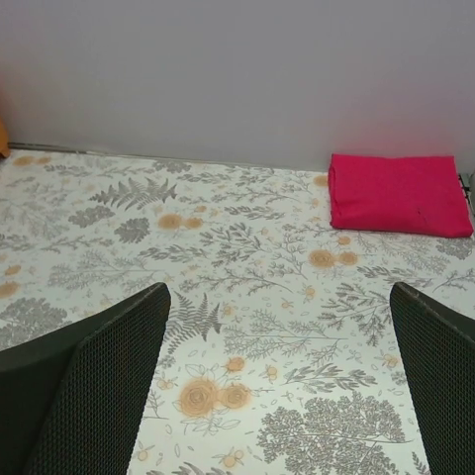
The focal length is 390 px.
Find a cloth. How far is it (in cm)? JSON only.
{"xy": [402, 195], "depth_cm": 65.4}
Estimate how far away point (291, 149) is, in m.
0.770
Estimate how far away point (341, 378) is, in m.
0.454
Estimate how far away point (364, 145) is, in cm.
74.4
